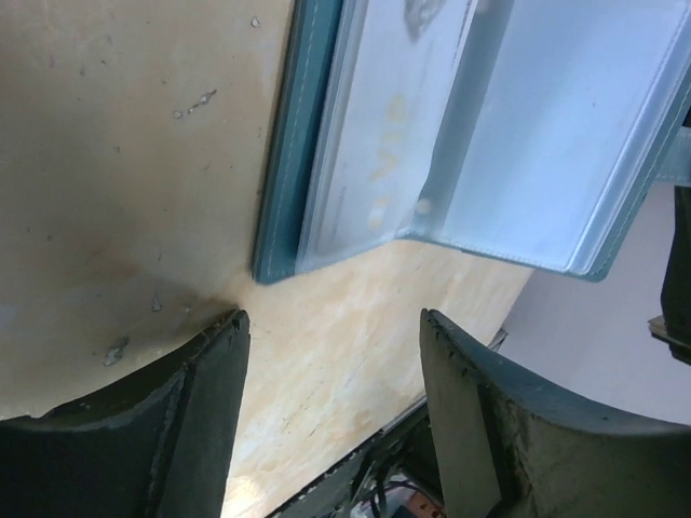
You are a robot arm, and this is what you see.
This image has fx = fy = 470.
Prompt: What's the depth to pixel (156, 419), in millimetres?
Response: That's 72 mm.

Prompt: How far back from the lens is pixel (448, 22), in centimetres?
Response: About 14 cm from the camera.

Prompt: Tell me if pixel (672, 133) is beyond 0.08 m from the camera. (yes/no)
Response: yes

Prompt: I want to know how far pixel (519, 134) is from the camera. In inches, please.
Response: Estimated at 6 in.

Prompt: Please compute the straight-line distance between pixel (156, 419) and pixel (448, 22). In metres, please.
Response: The distance is about 0.13 m.

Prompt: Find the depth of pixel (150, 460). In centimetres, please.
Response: Roughly 7 cm from the viewpoint.

